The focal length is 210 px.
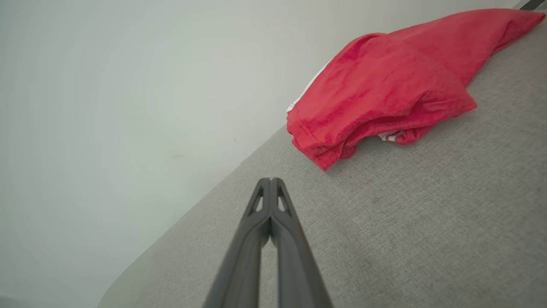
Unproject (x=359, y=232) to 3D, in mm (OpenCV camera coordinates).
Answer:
(75, 69, 180)

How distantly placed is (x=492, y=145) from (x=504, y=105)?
0.043 m

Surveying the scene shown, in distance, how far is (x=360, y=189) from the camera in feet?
0.670

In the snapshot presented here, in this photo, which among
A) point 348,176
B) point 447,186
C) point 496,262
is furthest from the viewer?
point 348,176

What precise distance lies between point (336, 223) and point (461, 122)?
0.465 ft

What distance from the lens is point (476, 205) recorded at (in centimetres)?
13.8

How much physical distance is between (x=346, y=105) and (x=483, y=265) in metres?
0.144

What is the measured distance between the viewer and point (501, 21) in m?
0.189

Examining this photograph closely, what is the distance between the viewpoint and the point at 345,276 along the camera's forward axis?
0.543 feet

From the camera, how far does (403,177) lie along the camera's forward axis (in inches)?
7.24

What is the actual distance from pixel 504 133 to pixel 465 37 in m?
0.115

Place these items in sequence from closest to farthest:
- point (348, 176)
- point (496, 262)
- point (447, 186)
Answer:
point (496, 262)
point (447, 186)
point (348, 176)

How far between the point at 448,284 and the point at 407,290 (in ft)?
0.081

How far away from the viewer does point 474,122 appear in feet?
0.561

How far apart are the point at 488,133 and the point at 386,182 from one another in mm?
85

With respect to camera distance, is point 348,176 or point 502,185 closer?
point 502,185

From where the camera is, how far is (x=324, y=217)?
211mm

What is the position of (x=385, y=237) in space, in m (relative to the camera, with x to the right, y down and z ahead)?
(0.089, 0.067, 0.164)

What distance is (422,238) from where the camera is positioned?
0.486 ft

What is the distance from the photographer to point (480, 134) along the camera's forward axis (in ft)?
0.536

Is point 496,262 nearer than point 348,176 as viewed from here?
Yes

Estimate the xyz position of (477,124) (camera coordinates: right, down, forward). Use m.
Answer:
(0.172, -0.024, 0.169)
